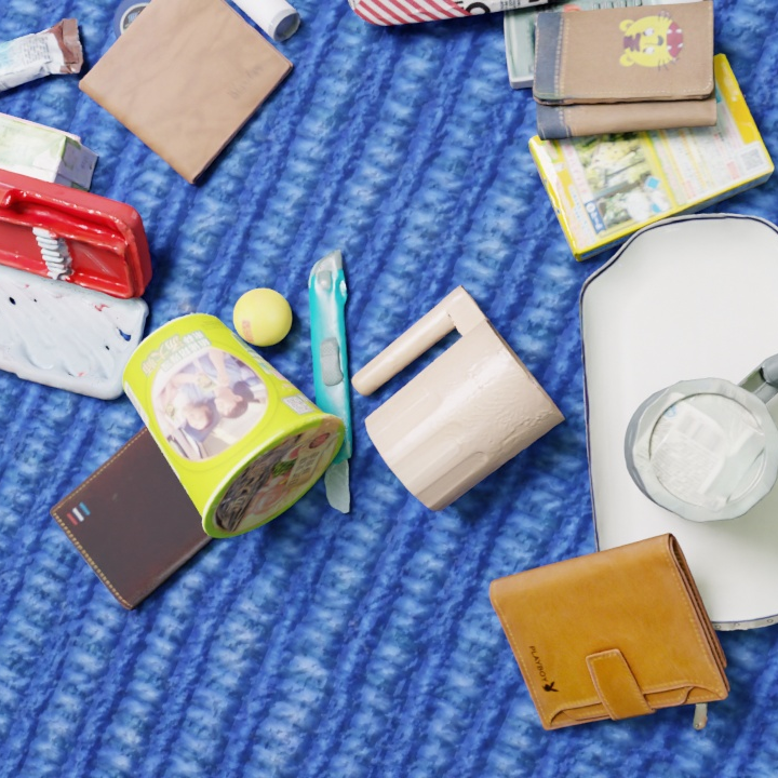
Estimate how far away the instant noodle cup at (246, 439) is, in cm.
65.9
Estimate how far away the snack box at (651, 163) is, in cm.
66.1
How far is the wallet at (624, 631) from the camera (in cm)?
63.1
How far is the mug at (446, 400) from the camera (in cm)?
65.5
